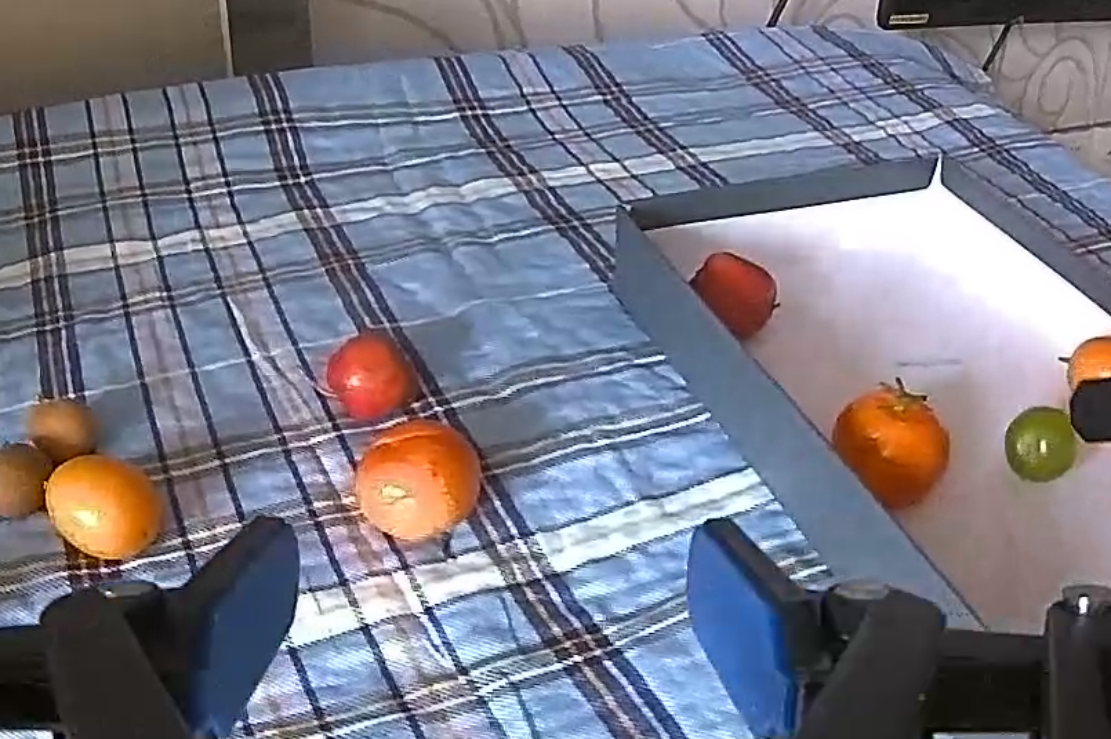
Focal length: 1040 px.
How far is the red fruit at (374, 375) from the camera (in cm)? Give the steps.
Actual size ≈ 2.9 cm
Endpoints: (333, 399), (406, 358)
Apparent size = √((406 − 333)² + (399 − 358)²) = 84 px
Depth = focal length × actual size ÷ apparent size = 1040 × 2.9 ÷ 84 = 35.9 cm
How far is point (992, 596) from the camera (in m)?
0.285
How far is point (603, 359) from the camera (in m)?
0.391
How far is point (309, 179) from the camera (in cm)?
50.2
